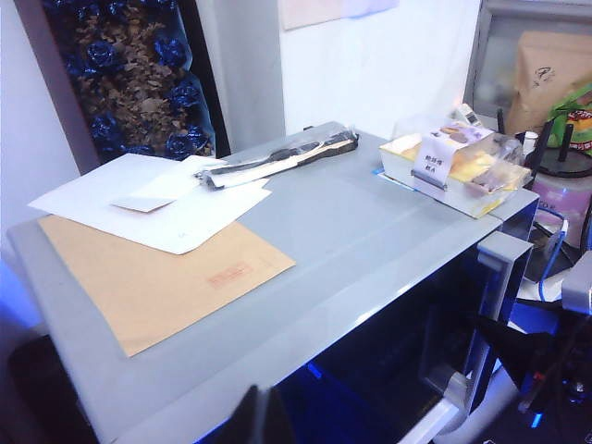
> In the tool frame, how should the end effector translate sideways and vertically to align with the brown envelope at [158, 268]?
115 mm left, then 125 mm down
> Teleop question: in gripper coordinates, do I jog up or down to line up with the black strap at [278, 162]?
down
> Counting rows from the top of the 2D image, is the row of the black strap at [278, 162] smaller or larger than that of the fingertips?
smaller
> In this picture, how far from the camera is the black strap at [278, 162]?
502 mm
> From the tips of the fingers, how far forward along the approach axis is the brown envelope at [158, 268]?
224 mm
